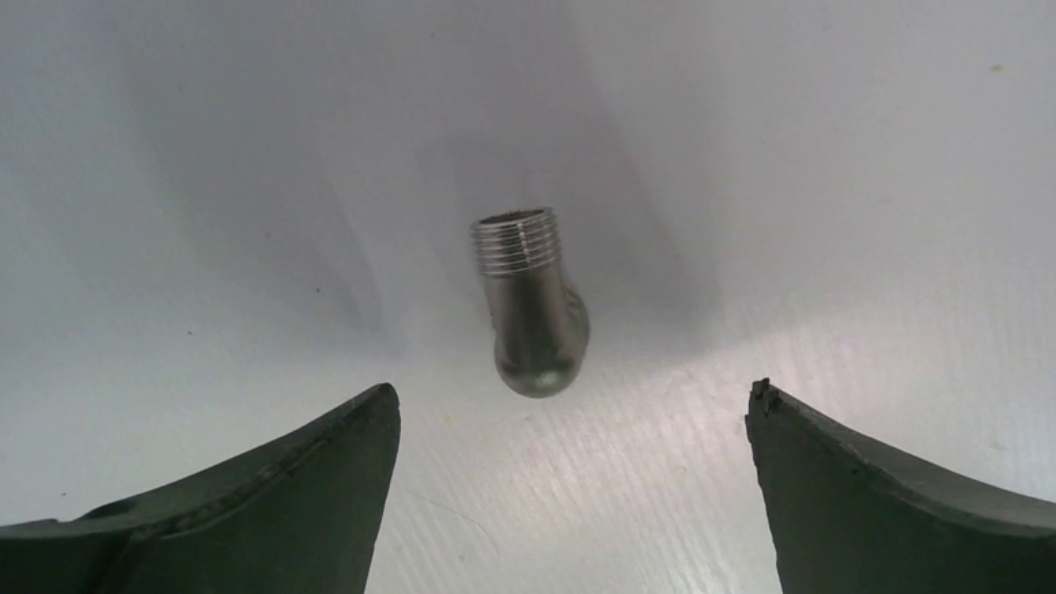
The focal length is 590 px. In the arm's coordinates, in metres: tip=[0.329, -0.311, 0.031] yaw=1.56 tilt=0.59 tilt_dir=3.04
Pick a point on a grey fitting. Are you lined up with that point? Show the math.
Grey fitting: pixel (538, 311)
Spot straight below the gripper: (570, 372)
Offset right in the image ≈ -0.008 m
Offset up in the image ≈ 0.025 m
Image right, in the arm's axes = (cos(yaw), sin(yaw)) = (cos(1.56), sin(1.56)) = (0.011, 1.000)
Image up, in the arm's axes = (-sin(yaw), cos(yaw)) = (-1.000, 0.011)
Move = offset right × image right + offset up × image up = -0.008 × (0.011, 1.000) + 0.025 × (-1.000, 0.011) = (-0.025, -0.008) m
New position = tip + move = (0.329, -0.311) + (-0.025, -0.008) = (0.304, -0.319) m
Distance to move = √((-0.025)² + (-0.008)²) = 0.026 m
Lined up (within 0.02 m)? 0.026 ≥ 0.02, so no
